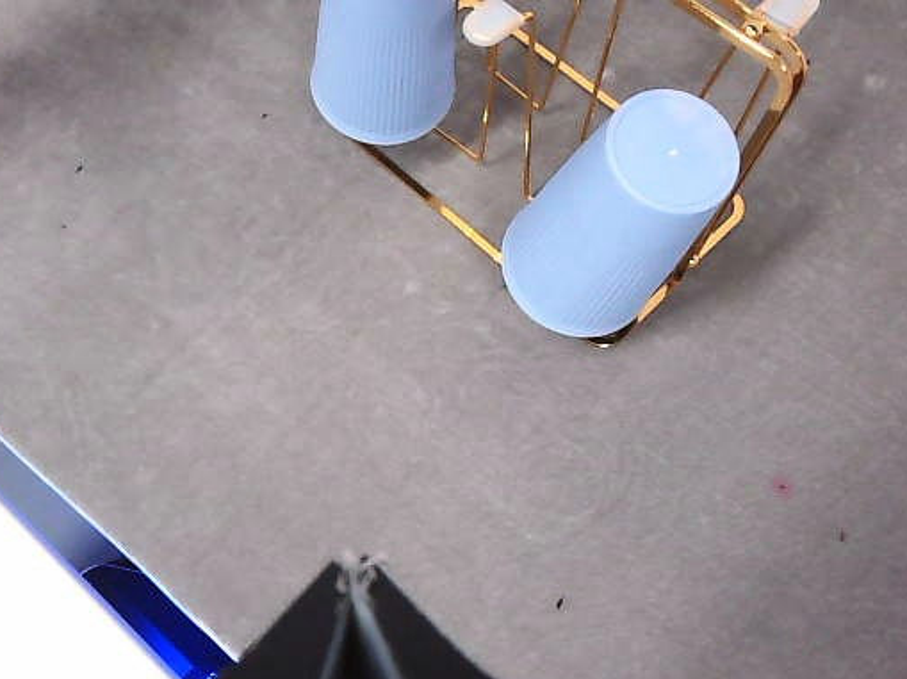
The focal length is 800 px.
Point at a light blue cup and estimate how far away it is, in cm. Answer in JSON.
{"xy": [617, 218], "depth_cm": 33.0}
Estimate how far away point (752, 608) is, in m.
0.410
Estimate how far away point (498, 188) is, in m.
0.488
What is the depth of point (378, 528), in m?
0.433
